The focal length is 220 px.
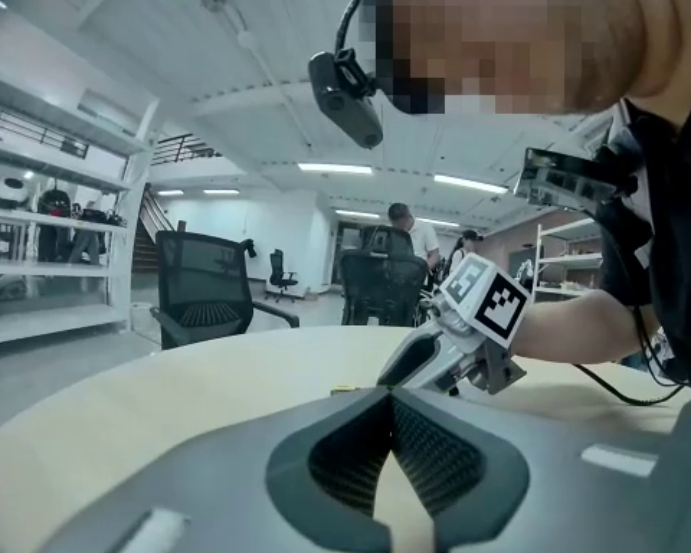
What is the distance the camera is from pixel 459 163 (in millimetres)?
3293

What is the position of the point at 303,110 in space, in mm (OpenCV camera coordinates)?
(-682, -2336, 2687)

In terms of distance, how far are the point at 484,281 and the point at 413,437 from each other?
14.7 centimetres

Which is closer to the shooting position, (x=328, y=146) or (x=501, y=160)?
(x=501, y=160)

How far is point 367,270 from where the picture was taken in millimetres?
1265

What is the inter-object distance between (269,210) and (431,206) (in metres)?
3.577

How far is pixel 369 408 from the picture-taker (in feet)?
0.283

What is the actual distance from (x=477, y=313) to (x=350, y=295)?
1.178 meters

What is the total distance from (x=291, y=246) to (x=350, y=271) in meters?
3.607

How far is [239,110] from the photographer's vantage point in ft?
8.956

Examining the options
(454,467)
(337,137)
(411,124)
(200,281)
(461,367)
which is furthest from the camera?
(337,137)

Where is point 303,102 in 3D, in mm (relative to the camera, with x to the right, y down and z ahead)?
(-660, -2332, 2533)

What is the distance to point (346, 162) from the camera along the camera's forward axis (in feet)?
13.459

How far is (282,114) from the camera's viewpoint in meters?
2.814

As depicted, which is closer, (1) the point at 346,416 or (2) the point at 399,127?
(1) the point at 346,416

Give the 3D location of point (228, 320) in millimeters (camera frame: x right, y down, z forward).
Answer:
(-618, 224, 1096)

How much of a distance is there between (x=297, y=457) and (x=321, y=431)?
0.043 feet

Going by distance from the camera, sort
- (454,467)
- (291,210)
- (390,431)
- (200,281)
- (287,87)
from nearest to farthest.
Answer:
(454,467), (390,431), (200,281), (287,87), (291,210)

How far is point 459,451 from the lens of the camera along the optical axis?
5.8cm

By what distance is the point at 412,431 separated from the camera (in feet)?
0.263

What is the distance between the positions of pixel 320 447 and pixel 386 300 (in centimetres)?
123.9

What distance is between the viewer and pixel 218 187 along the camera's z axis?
4.788m

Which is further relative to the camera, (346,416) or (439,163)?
(439,163)
